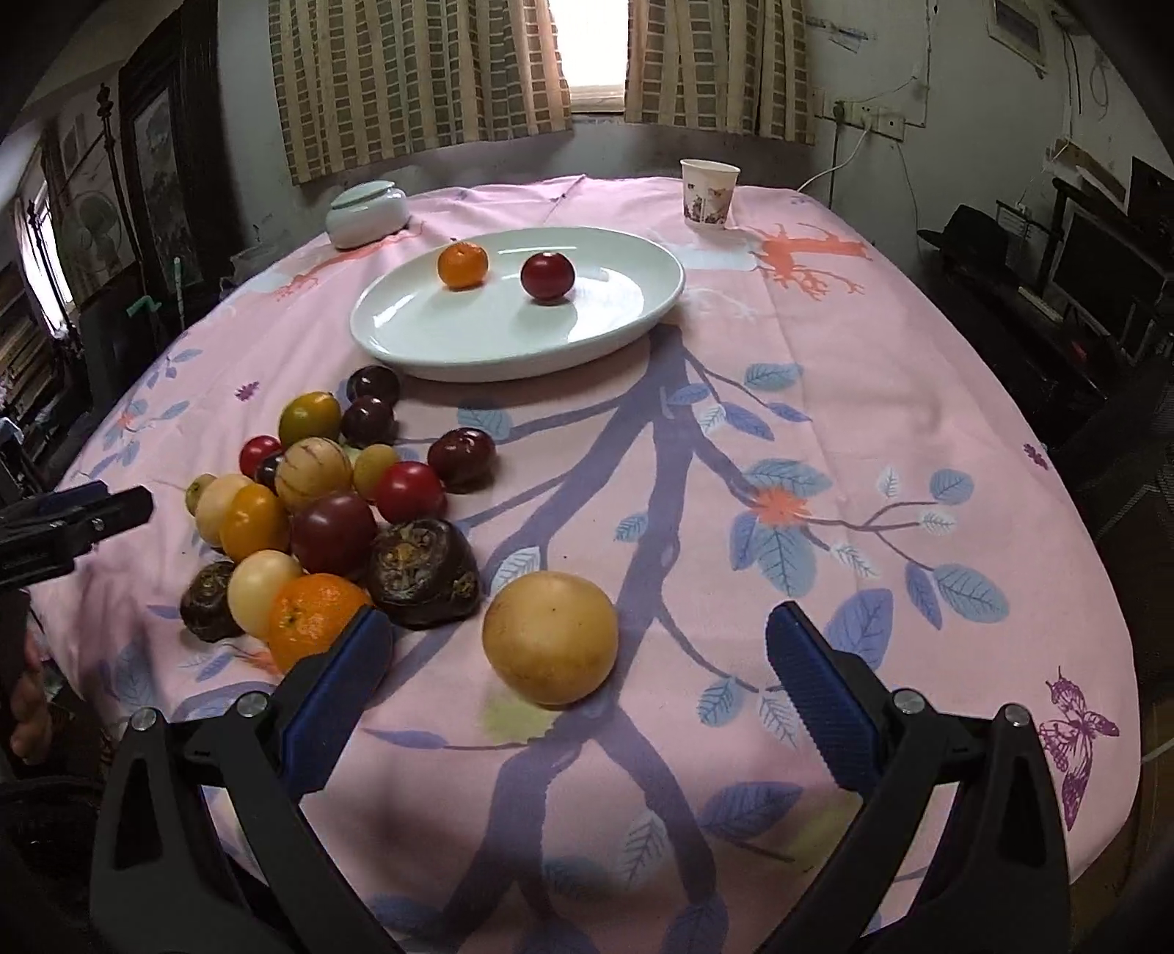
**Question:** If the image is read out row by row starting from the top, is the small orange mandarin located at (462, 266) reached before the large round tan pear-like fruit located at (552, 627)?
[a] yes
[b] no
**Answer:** a

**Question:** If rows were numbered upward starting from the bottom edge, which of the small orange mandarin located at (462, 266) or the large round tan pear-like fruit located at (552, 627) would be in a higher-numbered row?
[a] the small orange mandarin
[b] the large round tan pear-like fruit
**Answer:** a

